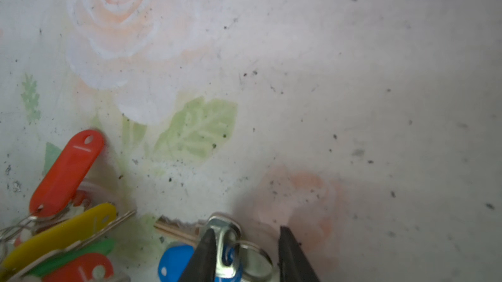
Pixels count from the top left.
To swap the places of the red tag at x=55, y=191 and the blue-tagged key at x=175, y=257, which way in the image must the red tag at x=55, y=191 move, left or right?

right

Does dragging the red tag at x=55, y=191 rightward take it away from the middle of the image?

no

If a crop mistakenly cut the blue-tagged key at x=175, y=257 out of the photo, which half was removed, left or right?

left

